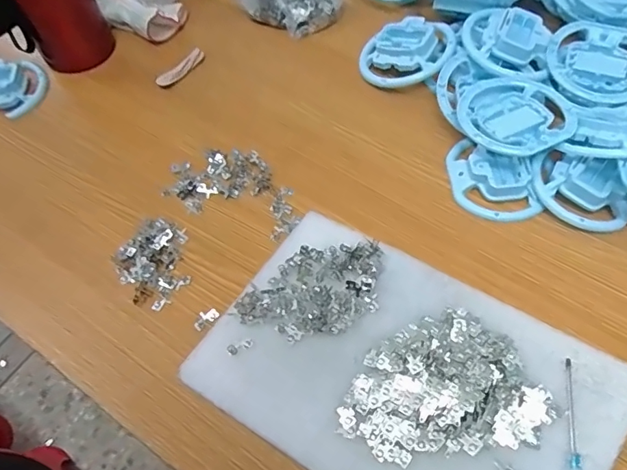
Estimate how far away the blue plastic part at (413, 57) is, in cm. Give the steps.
Edges: (358, 69), (455, 33)
Real span ~ 11.2 cm
Apparent span = sqrt((455 - 358)**2 + (69 - 33)**2) = 103 px
Focal length ~ 490 px
Depth = focal length * real span / apparent span = 490 * 11.2 / 103 = 53.3 cm
